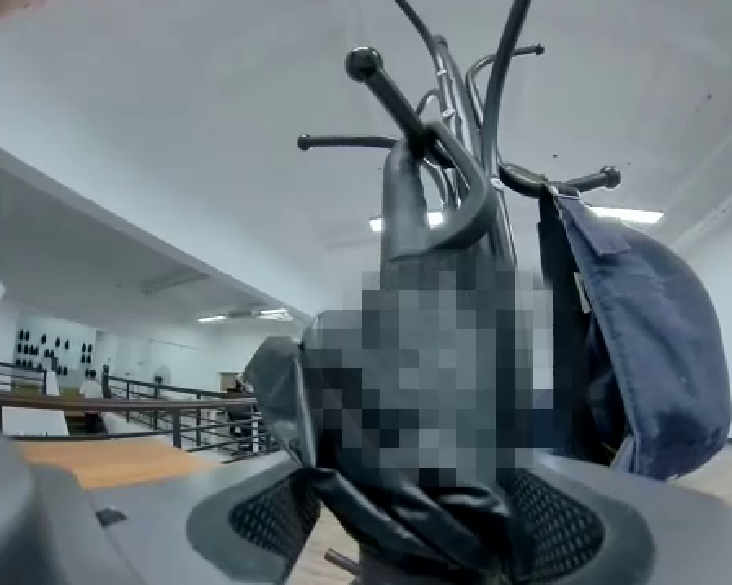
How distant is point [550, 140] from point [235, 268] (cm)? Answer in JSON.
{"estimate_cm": 378}
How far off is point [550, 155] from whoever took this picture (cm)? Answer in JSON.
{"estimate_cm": 235}
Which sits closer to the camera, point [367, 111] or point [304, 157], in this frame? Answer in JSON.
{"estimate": "point [367, 111]"}
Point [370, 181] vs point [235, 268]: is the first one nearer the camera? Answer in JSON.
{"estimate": false}
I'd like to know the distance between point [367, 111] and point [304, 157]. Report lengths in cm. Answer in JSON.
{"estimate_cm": 89}
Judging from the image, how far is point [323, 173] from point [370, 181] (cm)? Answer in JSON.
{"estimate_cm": 60}
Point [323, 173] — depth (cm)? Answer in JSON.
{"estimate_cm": 300}
